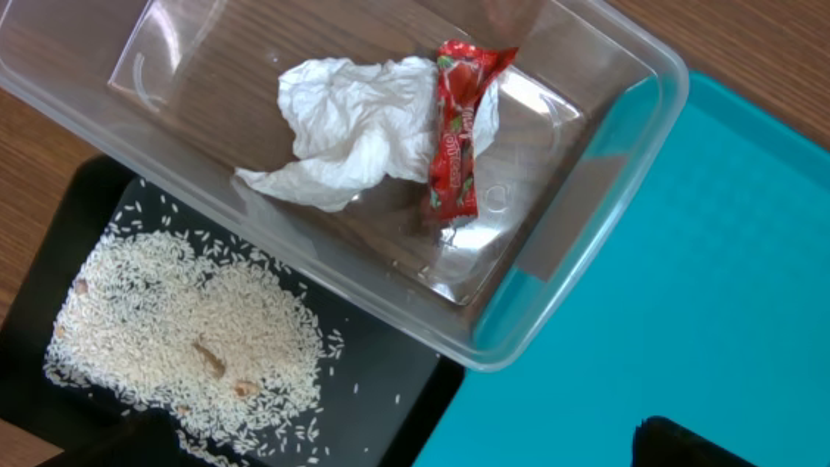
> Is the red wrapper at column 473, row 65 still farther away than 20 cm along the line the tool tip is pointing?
yes
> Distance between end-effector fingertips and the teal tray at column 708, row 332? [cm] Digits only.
33.2
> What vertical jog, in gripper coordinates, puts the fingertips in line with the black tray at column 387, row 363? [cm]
14.0 down
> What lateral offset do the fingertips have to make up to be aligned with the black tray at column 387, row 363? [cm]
1.5 to the left
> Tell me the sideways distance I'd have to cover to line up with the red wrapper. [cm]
4.1 to the right
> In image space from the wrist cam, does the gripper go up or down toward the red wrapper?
up
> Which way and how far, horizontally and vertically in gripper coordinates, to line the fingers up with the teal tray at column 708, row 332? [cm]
21.8 to the right; 12.2 down
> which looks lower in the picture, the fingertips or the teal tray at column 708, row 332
the fingertips
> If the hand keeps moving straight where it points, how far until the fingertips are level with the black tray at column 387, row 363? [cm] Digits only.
20.7
